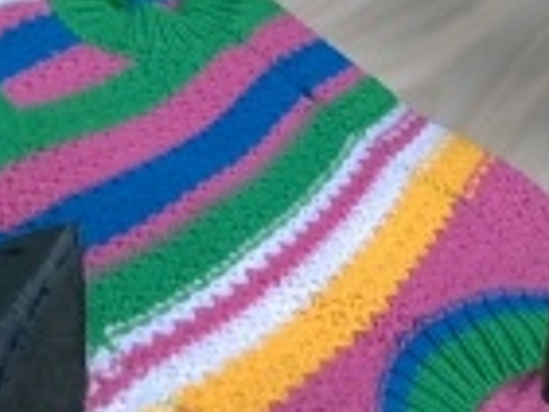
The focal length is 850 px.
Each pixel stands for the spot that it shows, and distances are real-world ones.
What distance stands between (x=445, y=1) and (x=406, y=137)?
106 millimetres

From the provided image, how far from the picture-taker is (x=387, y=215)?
226mm

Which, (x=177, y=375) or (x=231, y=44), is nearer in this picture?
(x=177, y=375)

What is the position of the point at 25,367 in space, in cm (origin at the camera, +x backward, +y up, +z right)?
(-7.7, -1.5, -2.3)

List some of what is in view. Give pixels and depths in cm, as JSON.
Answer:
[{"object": "sweater", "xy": [278, 235], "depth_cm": 20.9}]

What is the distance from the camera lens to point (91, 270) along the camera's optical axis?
182 millimetres

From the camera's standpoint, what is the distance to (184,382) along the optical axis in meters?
0.172

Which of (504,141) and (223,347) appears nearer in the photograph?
(223,347)

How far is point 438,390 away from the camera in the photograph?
0.193 m

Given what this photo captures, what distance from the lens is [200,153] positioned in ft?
0.727

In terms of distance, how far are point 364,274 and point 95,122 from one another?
0.255 ft

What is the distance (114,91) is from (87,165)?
0.036 metres

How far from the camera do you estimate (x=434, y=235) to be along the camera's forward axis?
0.742ft

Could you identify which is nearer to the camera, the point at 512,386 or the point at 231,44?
the point at 512,386

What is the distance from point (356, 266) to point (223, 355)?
0.152 ft

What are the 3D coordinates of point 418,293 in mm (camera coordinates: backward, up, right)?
(-208, -22, 35)

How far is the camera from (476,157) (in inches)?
9.92

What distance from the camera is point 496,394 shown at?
0.203 m
